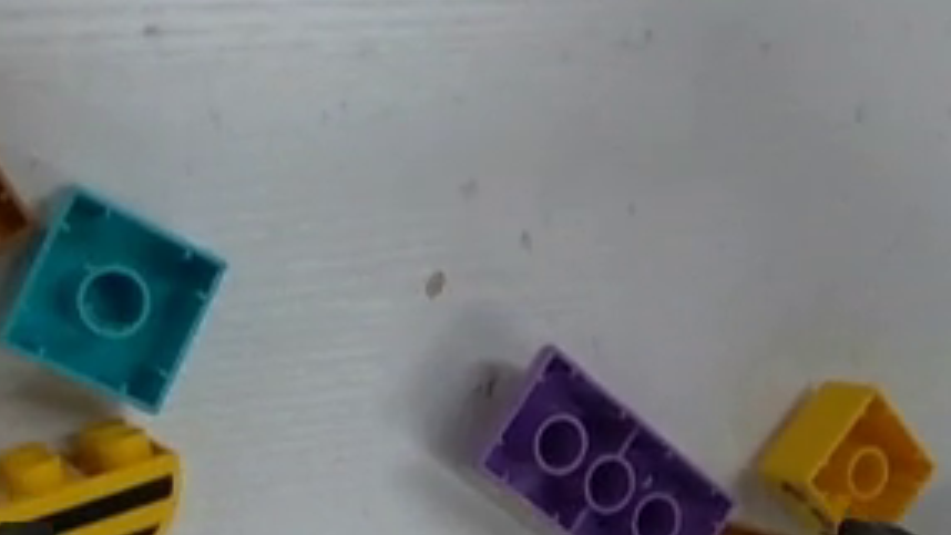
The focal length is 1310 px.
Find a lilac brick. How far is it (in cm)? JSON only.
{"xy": [570, 453], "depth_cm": 28.4}
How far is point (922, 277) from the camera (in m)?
0.354
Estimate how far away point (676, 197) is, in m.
0.314
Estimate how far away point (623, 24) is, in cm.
30.2
